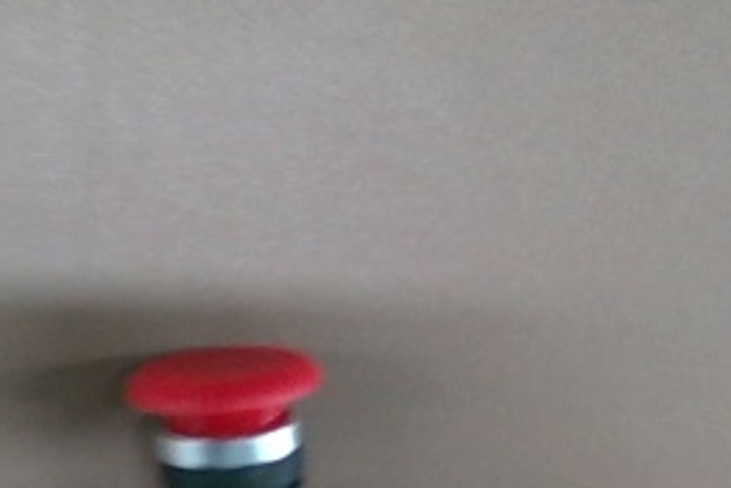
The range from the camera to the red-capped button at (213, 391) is 0.215 m.
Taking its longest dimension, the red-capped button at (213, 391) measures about 0.038 m.
